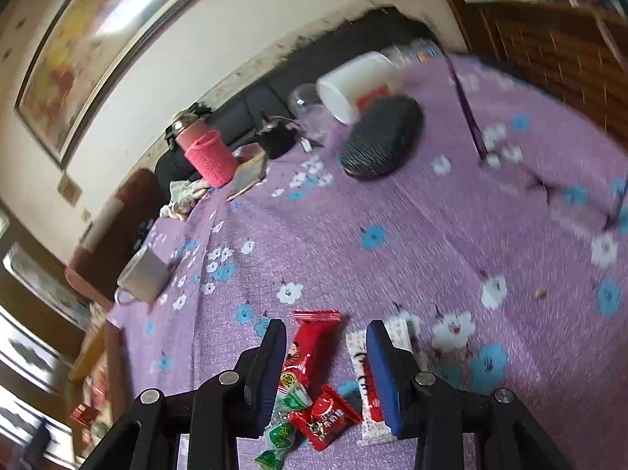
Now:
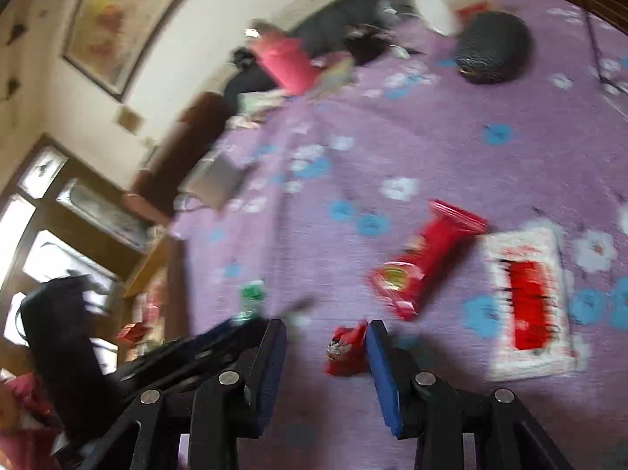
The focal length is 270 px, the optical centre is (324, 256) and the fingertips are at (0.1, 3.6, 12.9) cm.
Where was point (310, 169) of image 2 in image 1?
[220, 271]
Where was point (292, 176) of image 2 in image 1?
[206, 277]
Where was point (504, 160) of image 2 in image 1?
[375, 262]
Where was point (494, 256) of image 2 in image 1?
[355, 350]
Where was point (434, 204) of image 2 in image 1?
[299, 315]
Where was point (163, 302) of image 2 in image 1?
[106, 387]
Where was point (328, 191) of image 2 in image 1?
[233, 294]
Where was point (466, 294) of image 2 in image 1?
[339, 381]
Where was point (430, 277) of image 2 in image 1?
[307, 371]
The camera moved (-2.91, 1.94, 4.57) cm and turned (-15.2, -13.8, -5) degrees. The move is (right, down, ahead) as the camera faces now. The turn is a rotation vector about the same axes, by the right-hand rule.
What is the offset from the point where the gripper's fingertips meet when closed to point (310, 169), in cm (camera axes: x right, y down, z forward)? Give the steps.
Same point in image 1: (220, 271)
Lens distortion: too large to triangulate
Estimated depth: about 27.4 cm
Right of the camera: about -1.4 cm
Down from the camera: about -9.1 cm
Offset = (right, down, depth) - fingertips = (-1.4, -9.1, 27.4) - (0.1, 3.6, 12.9) = (-1.5, -12.7, 14.5) cm
If I closed now, would that point be between the fingertips? no
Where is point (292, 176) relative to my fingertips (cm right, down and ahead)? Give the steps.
Same point in image 1: (206, 277)
Lens distortion: too large to triangulate
Estimated depth: about 29.2 cm
Right of the camera: about -3.6 cm
Down from the camera: about -9.0 cm
Offset = (right, down, depth) - fingertips = (-3.6, -9.0, 29.2) - (0.1, 3.6, 12.9) = (-3.7, -12.6, 16.3) cm
If I closed now, would that point be between the fingertips? no
